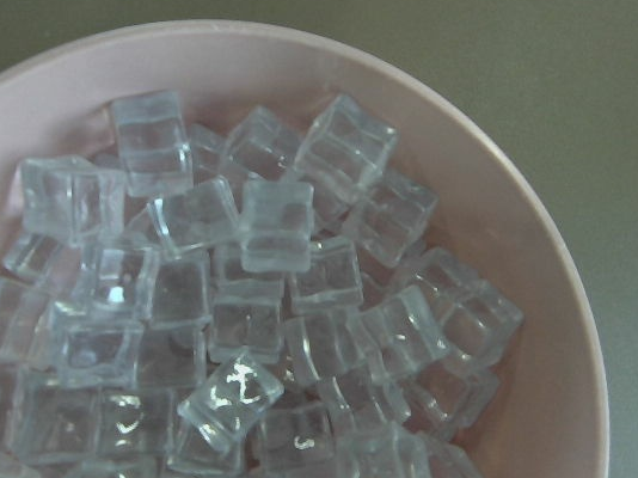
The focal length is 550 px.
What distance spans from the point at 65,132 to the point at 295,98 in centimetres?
7.1

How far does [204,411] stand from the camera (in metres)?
0.169

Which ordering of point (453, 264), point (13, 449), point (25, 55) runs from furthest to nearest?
point (25, 55) > point (453, 264) > point (13, 449)

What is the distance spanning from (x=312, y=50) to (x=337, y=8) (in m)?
0.119

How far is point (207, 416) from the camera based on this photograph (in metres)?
0.169

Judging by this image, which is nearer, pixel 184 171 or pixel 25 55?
pixel 184 171

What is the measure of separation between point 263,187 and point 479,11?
0.584 feet

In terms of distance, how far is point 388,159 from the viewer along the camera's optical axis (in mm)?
184

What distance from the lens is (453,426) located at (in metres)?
0.186

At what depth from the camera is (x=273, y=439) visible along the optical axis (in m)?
0.173

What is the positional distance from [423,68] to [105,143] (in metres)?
0.164

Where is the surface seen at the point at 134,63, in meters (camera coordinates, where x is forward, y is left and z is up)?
(0.156, 0.053, 0.050)

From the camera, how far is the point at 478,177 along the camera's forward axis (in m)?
0.175

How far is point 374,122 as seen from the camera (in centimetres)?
17.8

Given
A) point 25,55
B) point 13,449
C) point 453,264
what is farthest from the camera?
point 25,55

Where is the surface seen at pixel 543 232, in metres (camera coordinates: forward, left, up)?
(0.166, -0.067, 0.002)

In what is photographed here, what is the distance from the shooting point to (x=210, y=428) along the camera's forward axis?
0.553 feet

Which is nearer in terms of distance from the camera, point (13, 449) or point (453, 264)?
point (13, 449)

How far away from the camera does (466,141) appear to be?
6.73 inches

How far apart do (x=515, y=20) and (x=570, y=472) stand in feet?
0.734

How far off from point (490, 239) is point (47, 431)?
0.148 metres

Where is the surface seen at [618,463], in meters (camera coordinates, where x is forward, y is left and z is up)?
(0.262, -0.140, -0.105)

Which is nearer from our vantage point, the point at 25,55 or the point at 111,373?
the point at 111,373
